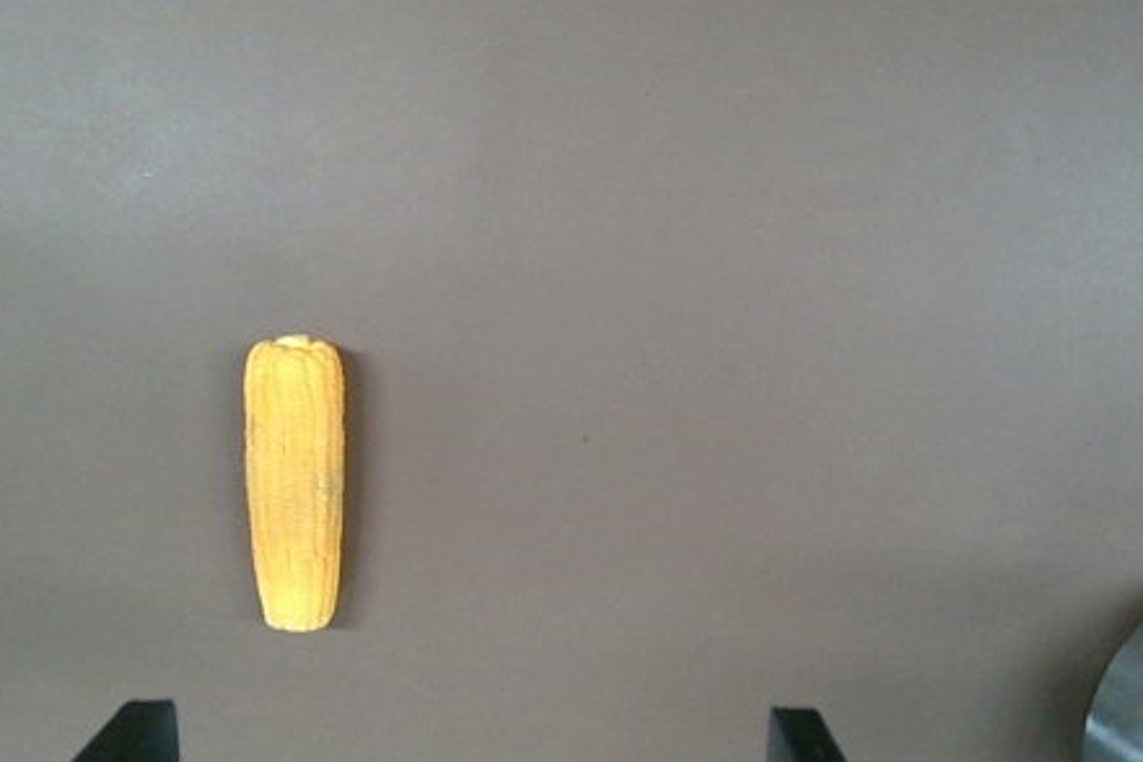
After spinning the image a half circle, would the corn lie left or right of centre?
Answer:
right
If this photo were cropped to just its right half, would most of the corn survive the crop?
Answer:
no
